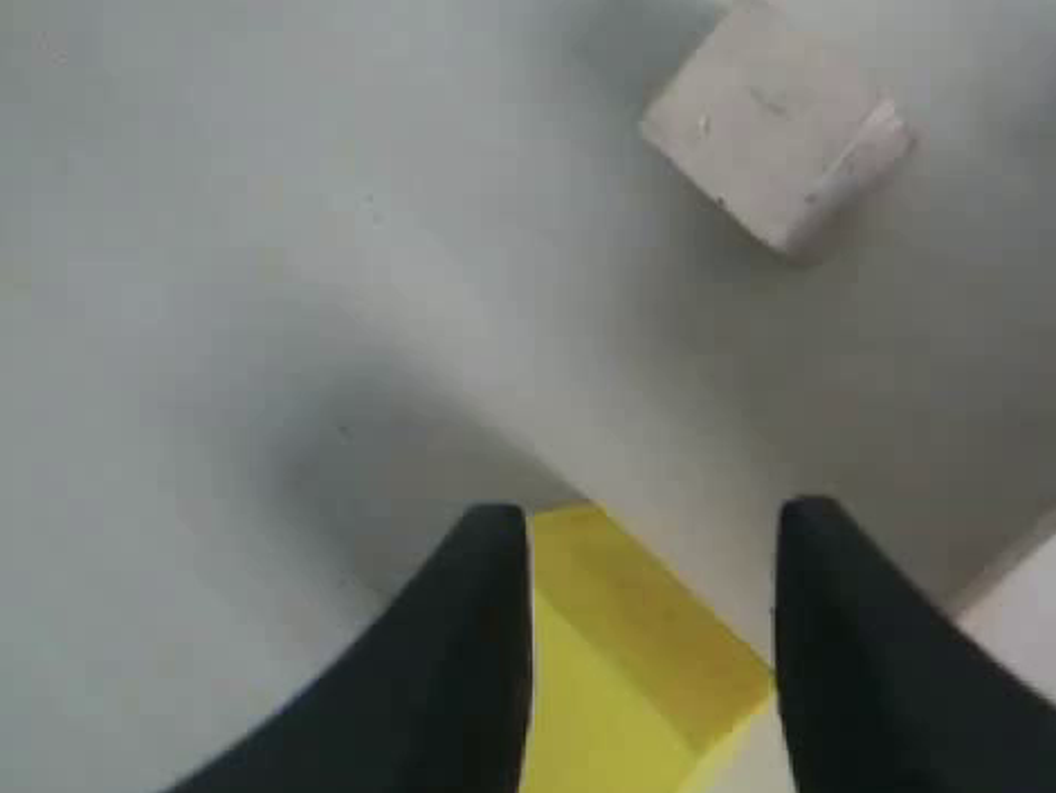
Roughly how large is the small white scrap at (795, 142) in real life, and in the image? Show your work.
True span ≈ 4.9 cm
Edges: (694, 54), (858, 197)
Apparent span = √((858 − 694)² + (197 − 54)²) = 218 px
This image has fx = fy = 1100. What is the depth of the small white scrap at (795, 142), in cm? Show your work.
Depth = focal length × true span / apparent span = 1100 × 4.9 / 218 = 24.7 cm
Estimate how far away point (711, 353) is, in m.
0.271
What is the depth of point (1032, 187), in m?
0.250
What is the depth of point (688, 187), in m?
0.280
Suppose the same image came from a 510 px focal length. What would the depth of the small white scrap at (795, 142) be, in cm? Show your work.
Depth = focal length × true span / apparent span = 510 × 4.9 / 218 = 11.5 cm
